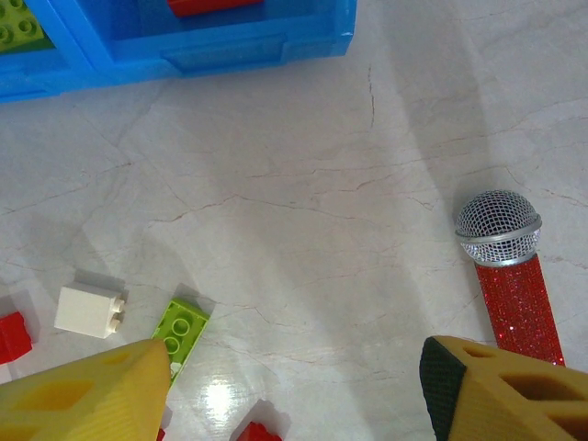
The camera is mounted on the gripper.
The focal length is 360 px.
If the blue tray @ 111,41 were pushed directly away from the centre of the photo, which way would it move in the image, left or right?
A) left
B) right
A
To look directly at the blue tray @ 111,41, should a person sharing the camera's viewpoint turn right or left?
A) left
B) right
A
